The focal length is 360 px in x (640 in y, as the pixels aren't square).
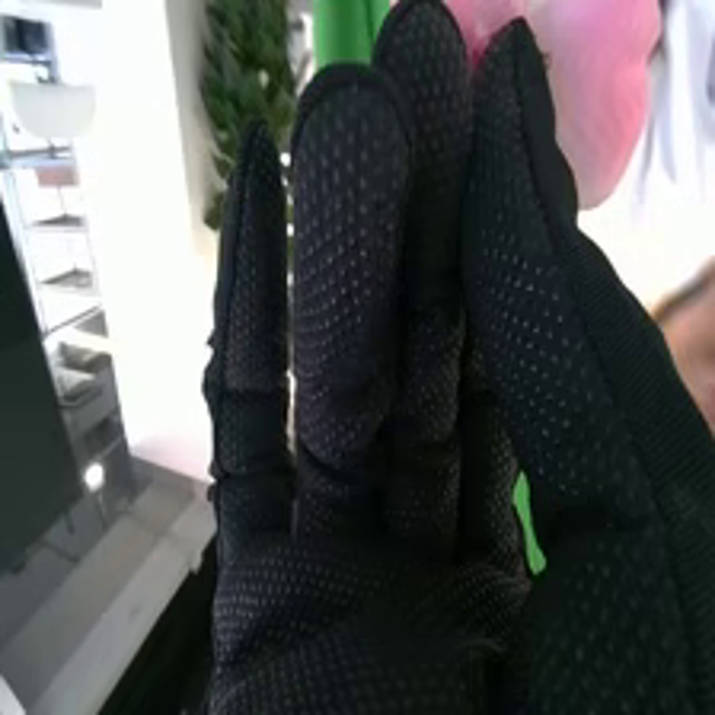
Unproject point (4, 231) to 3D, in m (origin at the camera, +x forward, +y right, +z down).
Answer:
(0.625, -0.621, -0.121)

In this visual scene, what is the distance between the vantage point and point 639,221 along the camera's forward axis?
0.606 m

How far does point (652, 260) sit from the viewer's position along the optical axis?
2.031 feet

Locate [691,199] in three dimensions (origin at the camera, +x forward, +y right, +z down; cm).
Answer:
(55.4, 51.1, -13.5)

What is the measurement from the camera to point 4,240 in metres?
0.624

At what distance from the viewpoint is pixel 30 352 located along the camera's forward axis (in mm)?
647

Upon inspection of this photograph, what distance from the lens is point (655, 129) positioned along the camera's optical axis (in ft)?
1.846

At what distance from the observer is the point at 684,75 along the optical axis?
0.519 meters

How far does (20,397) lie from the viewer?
0.631 m

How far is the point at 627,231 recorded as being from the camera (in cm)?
62.0

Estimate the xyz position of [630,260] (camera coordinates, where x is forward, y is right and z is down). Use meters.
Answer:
(0.633, 0.477, -0.095)

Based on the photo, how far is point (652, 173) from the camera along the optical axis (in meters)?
0.582
